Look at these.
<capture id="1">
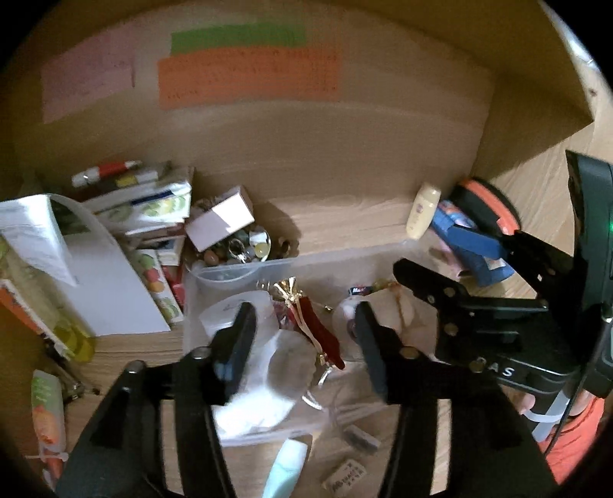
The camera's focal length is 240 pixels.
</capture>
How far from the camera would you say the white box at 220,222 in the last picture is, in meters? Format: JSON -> {"estimate_m": 0.23}
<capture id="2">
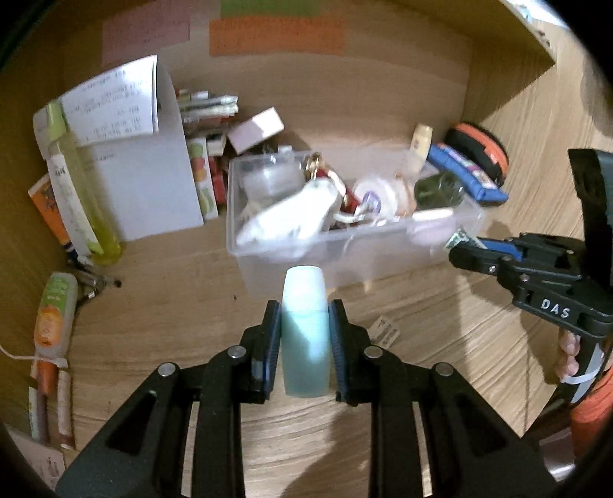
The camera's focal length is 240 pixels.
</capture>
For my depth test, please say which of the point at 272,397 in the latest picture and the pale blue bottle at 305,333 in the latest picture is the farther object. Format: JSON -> {"estimate": "point at 272,397 in the latest picture"}
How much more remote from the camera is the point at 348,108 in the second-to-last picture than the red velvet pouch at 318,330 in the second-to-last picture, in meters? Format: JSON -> {"estimate_m": 0.08}
